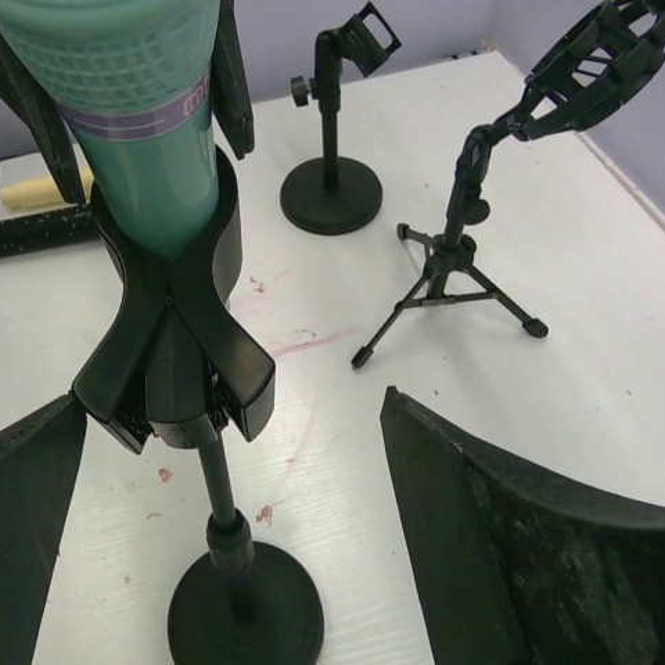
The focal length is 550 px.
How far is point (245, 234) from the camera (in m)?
0.608
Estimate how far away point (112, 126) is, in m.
0.113
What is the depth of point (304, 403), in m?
0.489
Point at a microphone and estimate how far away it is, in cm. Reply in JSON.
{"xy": [121, 65], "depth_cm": 9.6}
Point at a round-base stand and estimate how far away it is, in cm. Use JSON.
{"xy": [281, 631], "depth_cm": 38.4}
